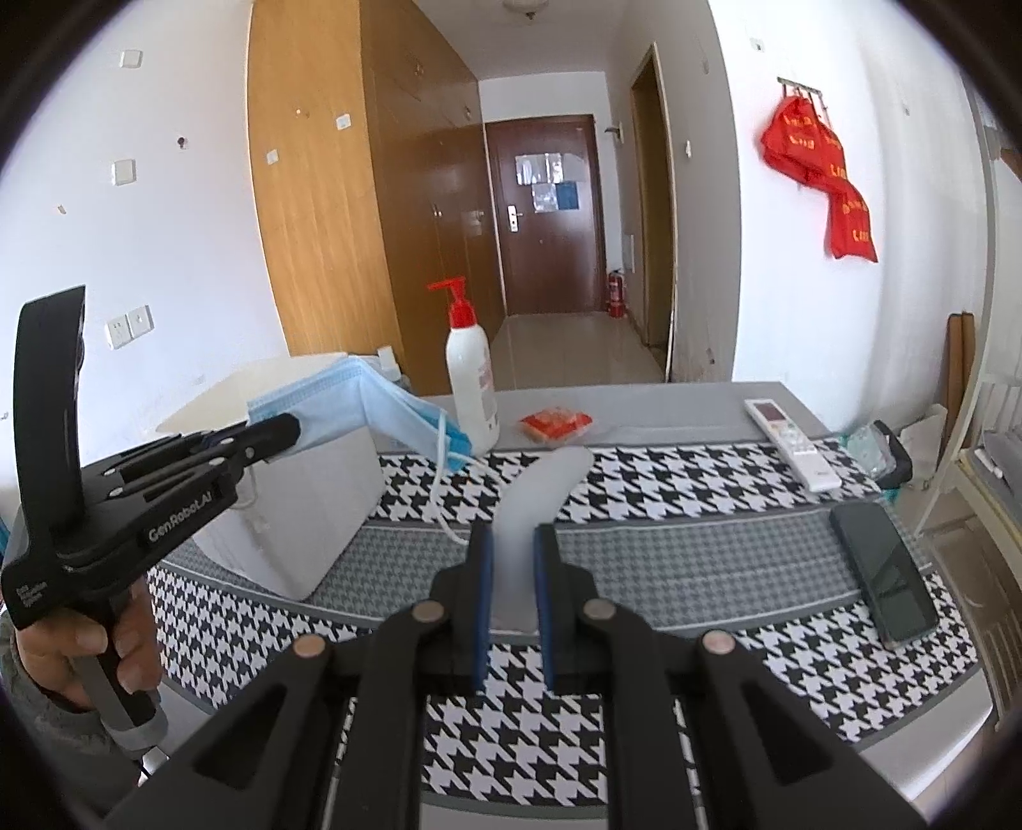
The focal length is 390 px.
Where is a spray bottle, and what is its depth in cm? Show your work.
Position in the image: (470, 370)
Edges: (449, 371), (490, 361)
Size in pixels = √((490 - 449)² + (371 - 361)²) = 42 px
Real size ≈ 4.6 cm
Distance = focal length · real size / size in pixels = 390 · 4.6 / 42 = 42.7 cm
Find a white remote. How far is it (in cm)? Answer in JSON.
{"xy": [782, 430], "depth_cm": 38.7}
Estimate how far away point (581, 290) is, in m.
3.663
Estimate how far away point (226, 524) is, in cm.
24.3
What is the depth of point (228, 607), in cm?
27.5
